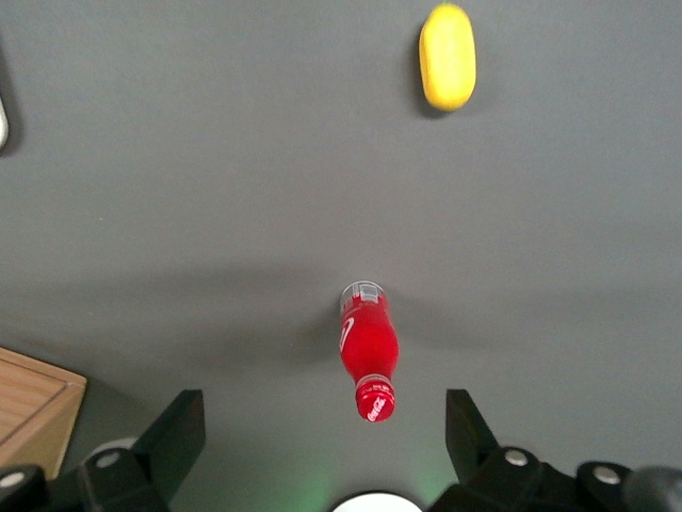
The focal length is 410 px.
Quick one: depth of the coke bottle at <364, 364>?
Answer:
~0.318 m
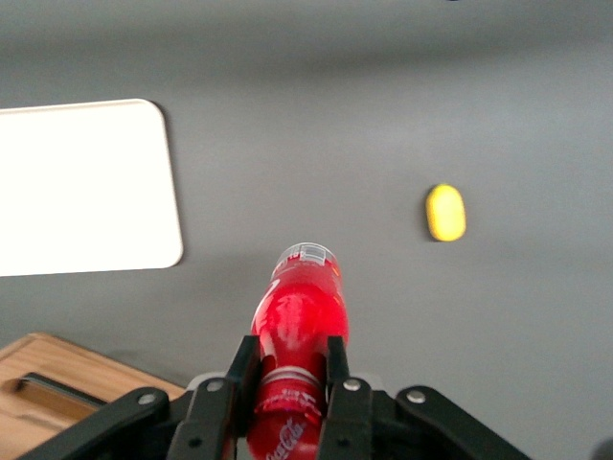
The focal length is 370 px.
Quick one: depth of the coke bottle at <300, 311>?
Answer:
~0.170 m
